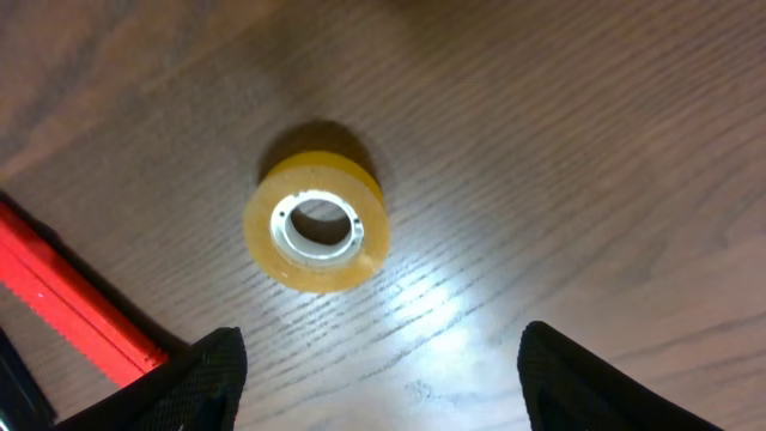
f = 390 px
[request] Looking through the wrist camera, on which side of the gripper would you find the red plastic box cutter: right or left?
A: right
B: left
[reply] B: left
[request] To carry something from the yellow tape roll over to the red plastic box cutter, which direction in the camera image does the arm travel, right or left?
A: left
B: right
[reply] A: left
